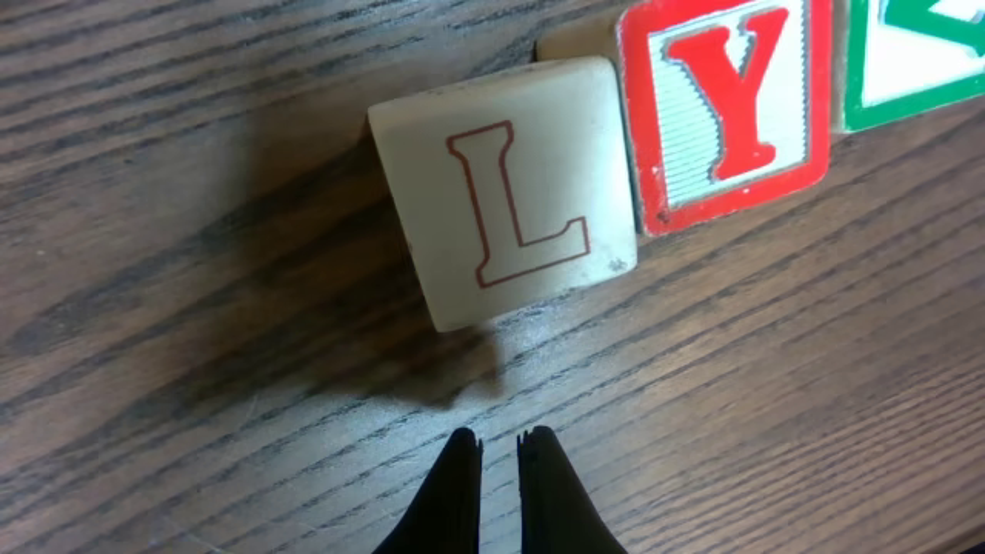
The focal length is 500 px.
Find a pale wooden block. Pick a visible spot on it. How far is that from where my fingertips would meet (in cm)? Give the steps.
Where the fingertips would meet: at (489, 455), depth ≈ 9.5 cm
Pale wooden block: at (500, 145), depth ≈ 6.0 cm
Ahead = object depth − fingertip depth = 6.0 − 9.5 = -3.5 cm
Right of the fingertips ≈ 0.2 cm
Down from the fingertips ≈ -5.0 cm
Total distance = √(ahead² + right² + down²) = √((-3.5)² + 0.2² + (-5.0)²) = 6.1 cm
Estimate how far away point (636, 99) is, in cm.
6.2
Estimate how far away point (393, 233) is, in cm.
9.1
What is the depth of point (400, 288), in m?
0.095
